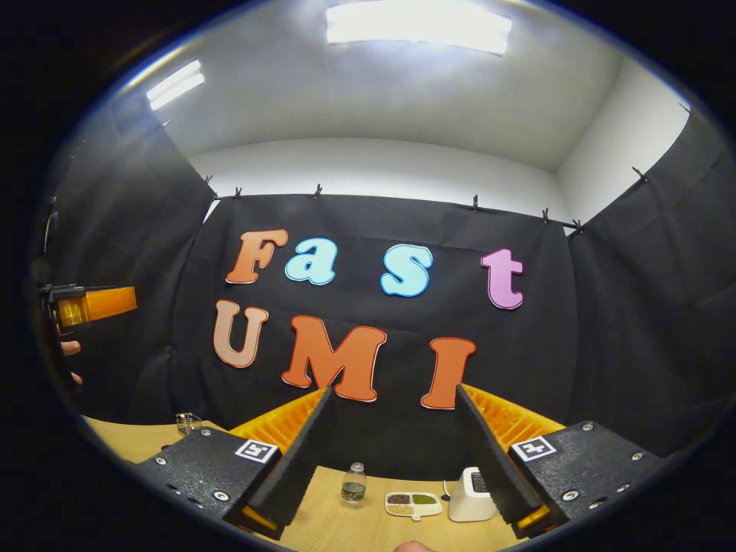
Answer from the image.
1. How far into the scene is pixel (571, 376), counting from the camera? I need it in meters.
0.57 meters
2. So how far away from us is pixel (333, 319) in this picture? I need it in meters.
0.79 meters
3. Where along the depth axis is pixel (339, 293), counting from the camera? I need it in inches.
33 inches
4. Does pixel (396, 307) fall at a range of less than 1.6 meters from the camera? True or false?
true
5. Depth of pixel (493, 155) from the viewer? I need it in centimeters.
201 centimeters
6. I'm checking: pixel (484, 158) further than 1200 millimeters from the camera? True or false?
true
